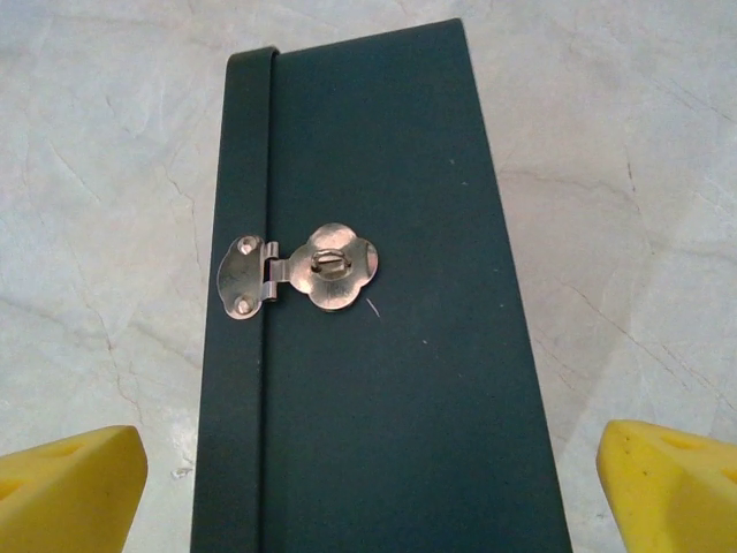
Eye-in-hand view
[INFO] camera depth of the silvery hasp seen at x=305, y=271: 0.112 metres
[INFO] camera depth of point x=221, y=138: 0.136 metres
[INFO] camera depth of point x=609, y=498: 0.091 metres
